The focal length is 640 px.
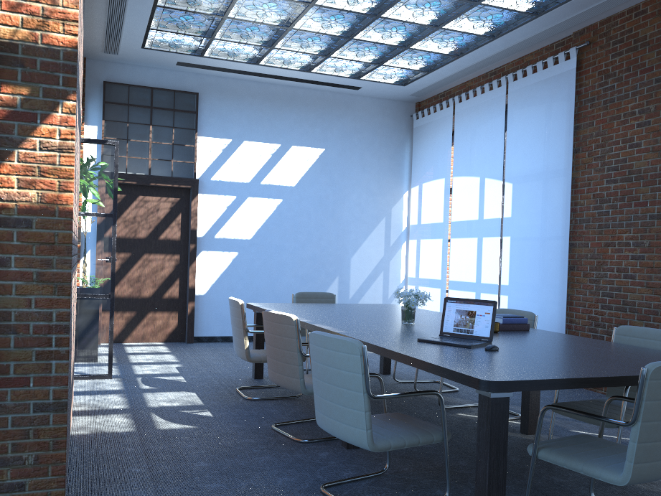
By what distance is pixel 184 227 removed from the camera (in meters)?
9.48

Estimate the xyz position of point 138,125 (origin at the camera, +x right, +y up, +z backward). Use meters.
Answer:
(-2.76, 1.75, -9.15)

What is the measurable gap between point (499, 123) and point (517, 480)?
5.62 metres

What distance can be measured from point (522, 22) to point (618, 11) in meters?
0.96

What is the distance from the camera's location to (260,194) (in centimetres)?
984

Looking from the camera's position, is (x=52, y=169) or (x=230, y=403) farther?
(x=230, y=403)

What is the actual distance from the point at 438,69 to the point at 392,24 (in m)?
1.78

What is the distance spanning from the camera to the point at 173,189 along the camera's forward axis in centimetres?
942

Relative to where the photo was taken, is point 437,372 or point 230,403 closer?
point 437,372

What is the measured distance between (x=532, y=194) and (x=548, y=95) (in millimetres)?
1170

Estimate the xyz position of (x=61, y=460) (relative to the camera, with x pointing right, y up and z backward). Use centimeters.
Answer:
(-138, -109, -321)

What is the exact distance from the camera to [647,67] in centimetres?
636

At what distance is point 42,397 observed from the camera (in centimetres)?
318

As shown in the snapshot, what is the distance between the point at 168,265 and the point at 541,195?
17.4 feet

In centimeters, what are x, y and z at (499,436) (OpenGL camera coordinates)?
(77, -86, -288)

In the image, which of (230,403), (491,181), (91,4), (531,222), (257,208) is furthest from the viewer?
(257,208)

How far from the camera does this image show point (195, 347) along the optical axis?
8.95 meters

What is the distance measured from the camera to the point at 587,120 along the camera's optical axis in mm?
7087

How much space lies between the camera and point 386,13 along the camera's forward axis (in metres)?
7.02

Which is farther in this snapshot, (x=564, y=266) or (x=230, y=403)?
(x=564, y=266)

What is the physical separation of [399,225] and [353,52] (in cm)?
330

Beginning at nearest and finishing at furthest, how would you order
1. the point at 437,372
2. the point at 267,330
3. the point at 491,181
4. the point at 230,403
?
the point at 437,372
the point at 267,330
the point at 230,403
the point at 491,181

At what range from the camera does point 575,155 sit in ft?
23.7
